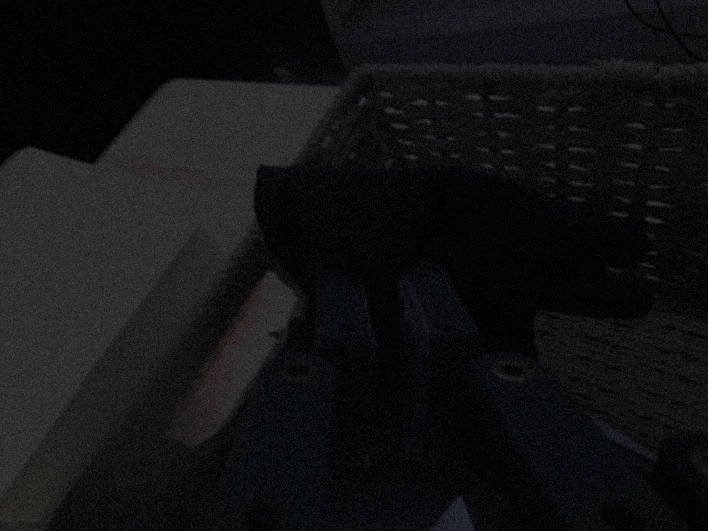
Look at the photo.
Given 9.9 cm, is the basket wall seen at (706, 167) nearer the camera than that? no
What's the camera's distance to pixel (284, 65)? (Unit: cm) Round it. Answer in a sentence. It's roughly 140 cm from the lens.
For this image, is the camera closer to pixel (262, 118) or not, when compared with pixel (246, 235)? no
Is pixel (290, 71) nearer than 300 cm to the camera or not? yes
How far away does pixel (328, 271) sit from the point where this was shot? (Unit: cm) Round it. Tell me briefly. 10 cm, roughly.
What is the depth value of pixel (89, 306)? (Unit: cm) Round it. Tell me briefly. Approximately 34 cm.
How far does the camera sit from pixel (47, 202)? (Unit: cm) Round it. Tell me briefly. Somewhere near 43 cm.
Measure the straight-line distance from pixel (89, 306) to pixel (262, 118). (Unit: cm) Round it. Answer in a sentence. They're about 21 cm apart.
